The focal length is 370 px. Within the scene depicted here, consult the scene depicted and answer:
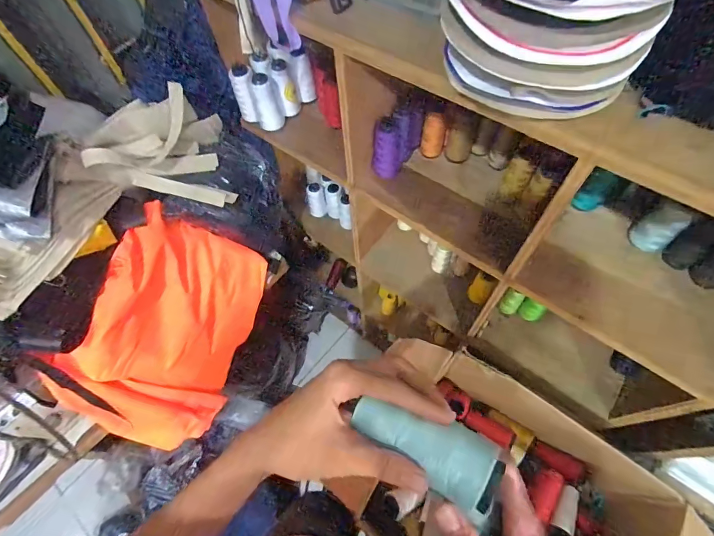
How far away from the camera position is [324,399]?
0.893ft

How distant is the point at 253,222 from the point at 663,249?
0.81 meters

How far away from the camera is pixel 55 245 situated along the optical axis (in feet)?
2.00

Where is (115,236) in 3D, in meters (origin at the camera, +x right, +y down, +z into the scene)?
(-0.458, -0.060, 0.702)

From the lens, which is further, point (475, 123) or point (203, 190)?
point (203, 190)

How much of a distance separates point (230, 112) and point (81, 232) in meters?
0.39

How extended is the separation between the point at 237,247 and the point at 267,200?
135mm

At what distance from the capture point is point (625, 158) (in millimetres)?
368

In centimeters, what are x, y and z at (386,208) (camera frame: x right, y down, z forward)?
(5.8, -11.6, 72.4)

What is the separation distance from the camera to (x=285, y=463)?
270 millimetres

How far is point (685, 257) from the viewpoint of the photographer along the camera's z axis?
594 millimetres

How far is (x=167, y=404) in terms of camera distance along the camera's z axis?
851 millimetres

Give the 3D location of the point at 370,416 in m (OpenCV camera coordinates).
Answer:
(0.010, 0.113, 0.281)

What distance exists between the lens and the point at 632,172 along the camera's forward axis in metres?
0.36

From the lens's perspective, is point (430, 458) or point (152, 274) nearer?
point (430, 458)

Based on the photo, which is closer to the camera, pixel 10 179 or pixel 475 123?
pixel 10 179

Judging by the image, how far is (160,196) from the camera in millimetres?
764

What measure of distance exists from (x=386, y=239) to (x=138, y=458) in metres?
1.06

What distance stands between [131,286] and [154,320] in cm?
9.2

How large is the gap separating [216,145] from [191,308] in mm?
368

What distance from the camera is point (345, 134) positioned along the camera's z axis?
625mm

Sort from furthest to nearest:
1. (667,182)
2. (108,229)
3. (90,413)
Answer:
(90,413) → (108,229) → (667,182)

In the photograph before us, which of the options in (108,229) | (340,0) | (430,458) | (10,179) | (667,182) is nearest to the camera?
(430,458)
